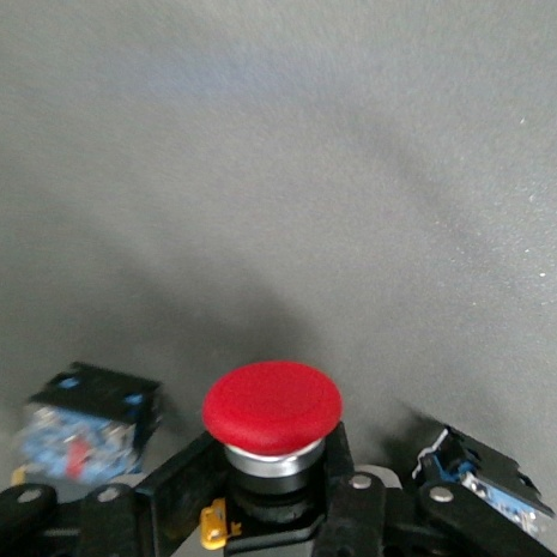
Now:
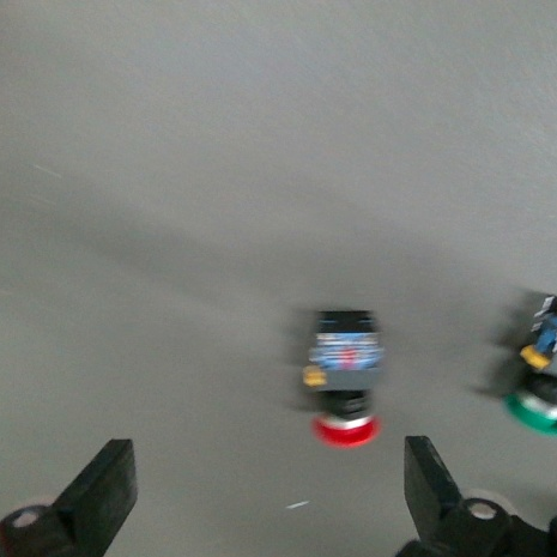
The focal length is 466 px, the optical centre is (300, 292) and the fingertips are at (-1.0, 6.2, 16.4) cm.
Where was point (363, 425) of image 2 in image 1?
out of view
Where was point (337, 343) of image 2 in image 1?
[66, 428]
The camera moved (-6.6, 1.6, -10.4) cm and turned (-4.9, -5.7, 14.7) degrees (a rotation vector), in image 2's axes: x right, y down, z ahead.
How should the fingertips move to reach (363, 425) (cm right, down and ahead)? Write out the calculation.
In image 1: out of view, so can't triangulate
Depth ≈ 27.6 cm
Right of the camera = (x - centre x) * depth / focal length = (363 - 300) * 27.6 / 466 = 3.7 cm
Down from the camera = (y - centre y) * depth / focal length = (425 - 292) * 27.6 / 466 = 7.9 cm
From the fingertips = (right, down, depth) - fingertips = (3.7, 7.9, 27.6) - (-1.0, 6.2, 16.4) = (4.7, 1.7, 11.2) cm
Is that point where the fingertips would close? no
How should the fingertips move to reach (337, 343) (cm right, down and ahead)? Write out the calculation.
In image 1: (66, 428)
Lens distortion: small
With the camera's turn undone = (66, 428) rotated by (4.9, 5.7, -14.7) degrees = (160, 427)
Disparity in x = 160 - 337 = -177 px
Pixels from centre = 160 - 300 = -140 px
Depth = (focal length * move right - pixels from centre * move ahead) / disparity = (466 * (-6.6) - (-140) * (-10.4)) / (-177) = (-3075.6 - 1456) / (-177) = -4531.6 / (-177) = 25.6 cm
Right of the camera = (x - centre x) * depth / focal length = (337 - 300) * 25.6 / 466 = 2.0 cm
Down from the camera = (y - centre y) * depth / focal length = (343 - 292) * 25.6 / 466 = 2.8 cm
From the fingertips = (right, down, depth) - fingertips = (2.0, 2.8, 25.6) - (-1.0, 6.2, 16.4) = (3.0, -3.4, 9.2) cm
Is that point where the fingertips would close? no
